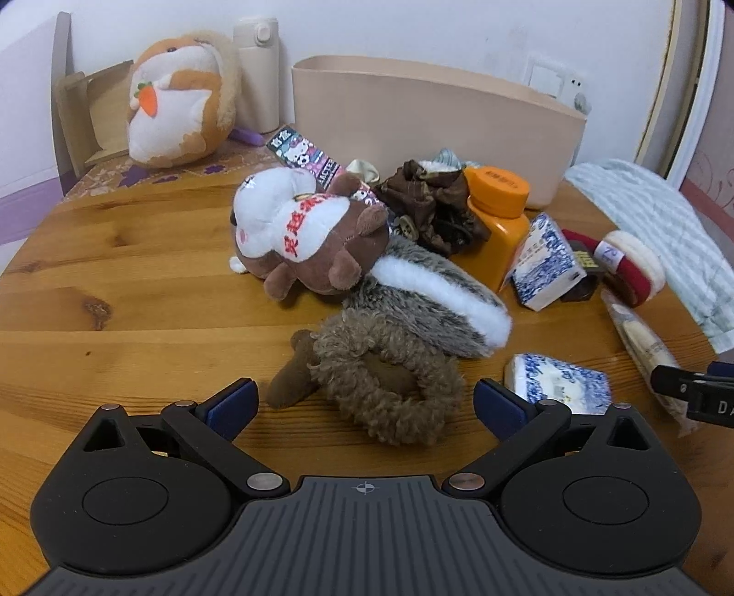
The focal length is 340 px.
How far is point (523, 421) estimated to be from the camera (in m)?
0.095

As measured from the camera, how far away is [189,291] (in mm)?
211

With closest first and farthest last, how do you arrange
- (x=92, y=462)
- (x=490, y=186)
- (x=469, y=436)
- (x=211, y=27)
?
1. (x=92, y=462)
2. (x=469, y=436)
3. (x=490, y=186)
4. (x=211, y=27)

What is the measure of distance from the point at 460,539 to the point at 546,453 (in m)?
0.044

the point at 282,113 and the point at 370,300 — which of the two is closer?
the point at 370,300

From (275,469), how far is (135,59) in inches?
23.55

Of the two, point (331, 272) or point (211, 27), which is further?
point (211, 27)

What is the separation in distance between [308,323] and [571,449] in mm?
156

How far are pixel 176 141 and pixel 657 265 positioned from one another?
0.489 m

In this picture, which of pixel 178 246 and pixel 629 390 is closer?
pixel 629 390

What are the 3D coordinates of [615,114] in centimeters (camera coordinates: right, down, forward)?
(54.5, -40.5, 51.6)

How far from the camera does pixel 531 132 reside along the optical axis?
25.4 cm

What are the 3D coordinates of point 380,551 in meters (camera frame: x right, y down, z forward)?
(0.002, 0.039, 0.043)

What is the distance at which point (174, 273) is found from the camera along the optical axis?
0.223m

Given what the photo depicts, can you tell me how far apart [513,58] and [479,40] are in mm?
73

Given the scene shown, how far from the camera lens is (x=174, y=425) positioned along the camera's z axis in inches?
3.07

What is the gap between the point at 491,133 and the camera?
0.257 metres

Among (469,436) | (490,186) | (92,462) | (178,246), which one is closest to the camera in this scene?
(92,462)

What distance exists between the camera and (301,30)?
0.387m

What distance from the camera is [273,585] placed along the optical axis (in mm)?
35

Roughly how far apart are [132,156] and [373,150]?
0.288 meters

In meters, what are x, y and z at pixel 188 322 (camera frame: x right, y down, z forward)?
(-0.110, 0.014, 0.193)

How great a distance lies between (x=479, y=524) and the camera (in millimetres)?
48
